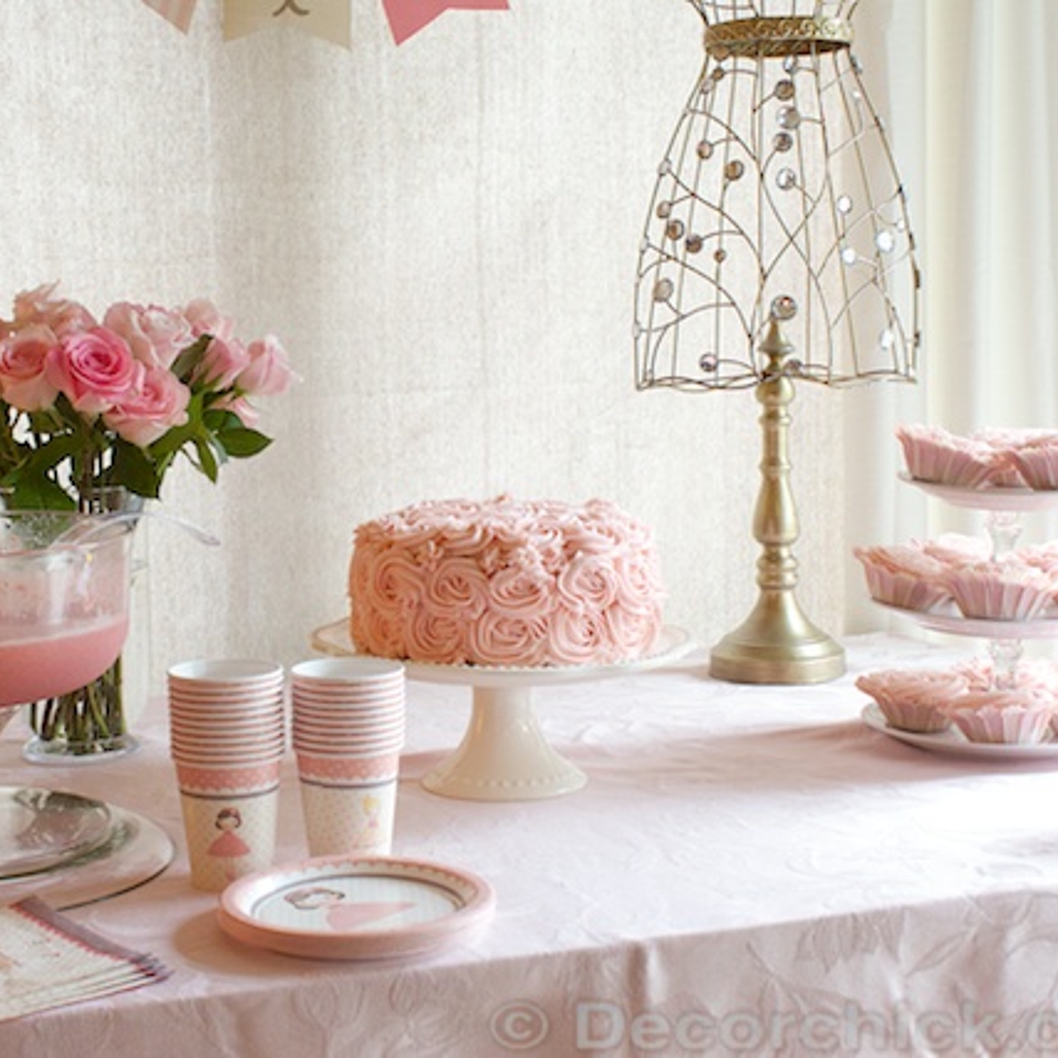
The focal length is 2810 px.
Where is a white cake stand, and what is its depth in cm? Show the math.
Location: (504, 719)
Endpoints: (320, 650), (687, 650)
Size in the image = 687 - 320 = 367 px
True size ~ 27.1 cm
Depth = focal length * true size / size in the image = 2810 * 27.1 / 367 = 207.5 cm
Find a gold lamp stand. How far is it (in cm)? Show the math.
Location: (776, 568)
Endpoints: (774, 320), (776, 682)
Size in the image = sqrt((776 - 774)**2 + (682 - 320)**2) = 362 px
True size ~ 32.0 cm
Depth = focal length * true size / size in the image = 2810 * 32.0 / 362 = 248.4 cm
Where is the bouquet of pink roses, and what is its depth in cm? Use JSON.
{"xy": [87, 395], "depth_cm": 204.6}
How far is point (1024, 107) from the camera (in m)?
2.762
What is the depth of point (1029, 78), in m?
2.755
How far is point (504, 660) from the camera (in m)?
2.000
